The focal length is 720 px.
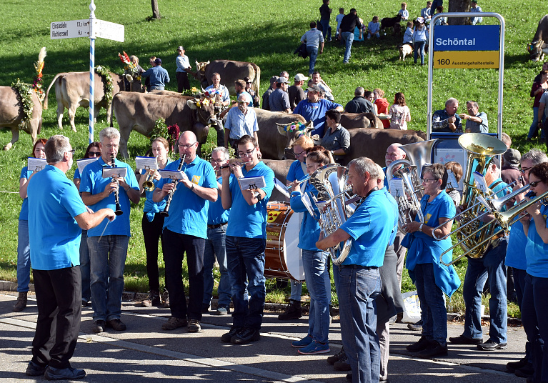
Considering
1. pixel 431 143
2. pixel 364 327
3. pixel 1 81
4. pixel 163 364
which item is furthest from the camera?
pixel 1 81

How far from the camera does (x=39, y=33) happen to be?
35324mm

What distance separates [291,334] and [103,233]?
2.39m

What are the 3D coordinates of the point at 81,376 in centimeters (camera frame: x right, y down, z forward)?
(-172, 165, 647)

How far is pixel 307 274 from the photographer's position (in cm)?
725

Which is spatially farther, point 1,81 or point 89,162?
point 1,81

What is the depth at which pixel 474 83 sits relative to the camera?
835 inches

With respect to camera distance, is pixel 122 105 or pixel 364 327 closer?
pixel 364 327

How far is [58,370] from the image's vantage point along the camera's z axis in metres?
6.42

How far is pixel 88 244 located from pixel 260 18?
27.0 meters

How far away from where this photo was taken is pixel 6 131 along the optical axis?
19837 mm

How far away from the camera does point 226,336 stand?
7.72 m

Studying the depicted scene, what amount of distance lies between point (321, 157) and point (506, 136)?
432cm

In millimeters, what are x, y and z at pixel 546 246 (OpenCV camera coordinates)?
(2191, 439, 5823)

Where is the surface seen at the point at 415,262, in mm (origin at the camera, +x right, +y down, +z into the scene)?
(1437, 722, 7365)

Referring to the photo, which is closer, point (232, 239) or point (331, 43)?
point (232, 239)

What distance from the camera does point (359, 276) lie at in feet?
18.6

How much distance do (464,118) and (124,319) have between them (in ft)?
25.4

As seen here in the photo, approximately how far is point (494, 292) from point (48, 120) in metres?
15.9

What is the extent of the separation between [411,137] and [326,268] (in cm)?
754

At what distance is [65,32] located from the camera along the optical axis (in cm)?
1089

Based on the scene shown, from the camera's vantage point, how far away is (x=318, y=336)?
288 inches

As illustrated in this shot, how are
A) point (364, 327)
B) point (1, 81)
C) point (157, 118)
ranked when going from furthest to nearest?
point (1, 81), point (157, 118), point (364, 327)
